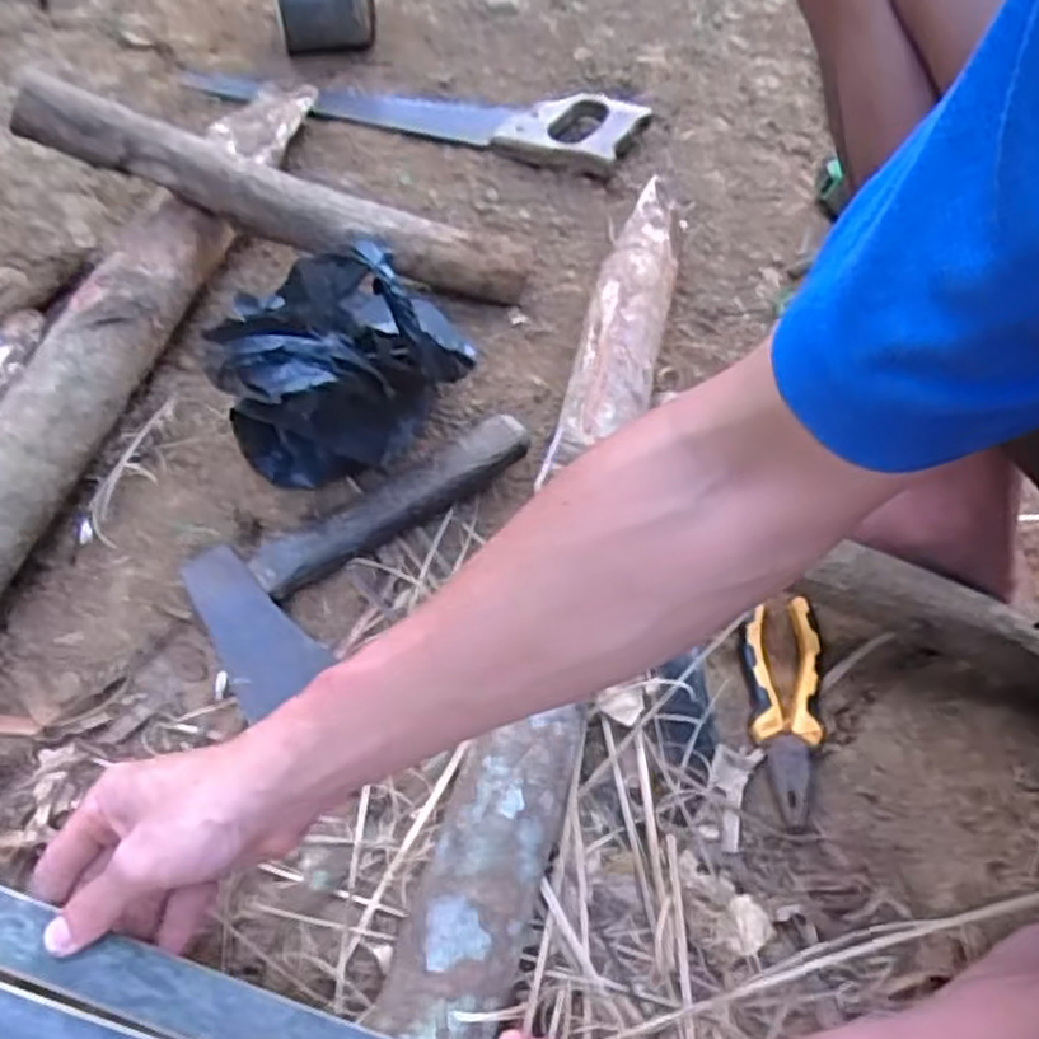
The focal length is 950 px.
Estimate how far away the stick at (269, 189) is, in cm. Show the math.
Edge pixels: (12, 105), (525, 290)
Actual span ≈ 41.1 cm
Apparent span = √((525 - 12)² + (290 - 105)²) = 545 px
Distance = focal length · actual span / apparent span = 950 · 41.1 / 545 = 71.6 cm
